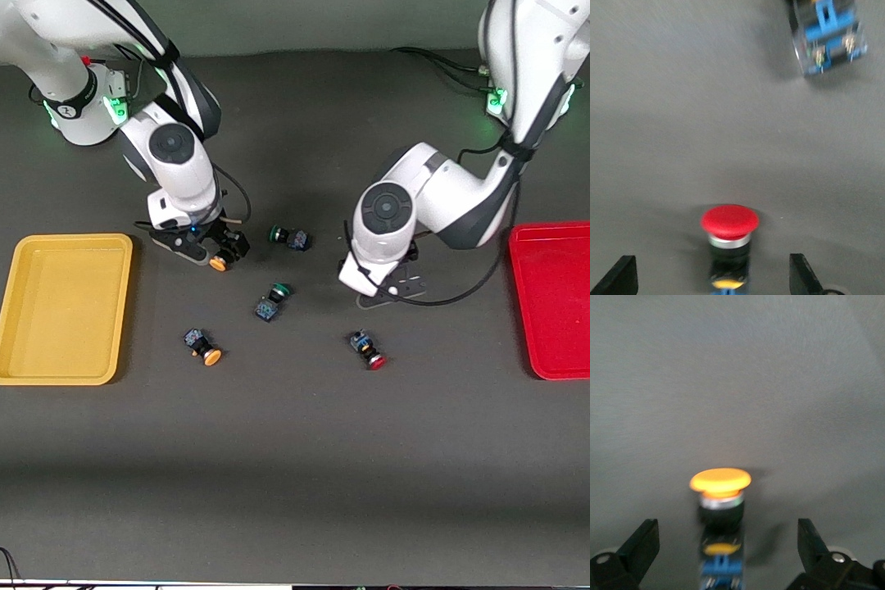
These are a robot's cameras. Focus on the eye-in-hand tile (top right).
Prompt: Advance the TCP 3 inches along its approach direction: would it remain short of the button seen at [730, 255]? True or false?
Response: false

Prompt: Looking at the image, how far left or right of the fingertips is the button seen at [730, 255]?
Response: right: 0.4 inches

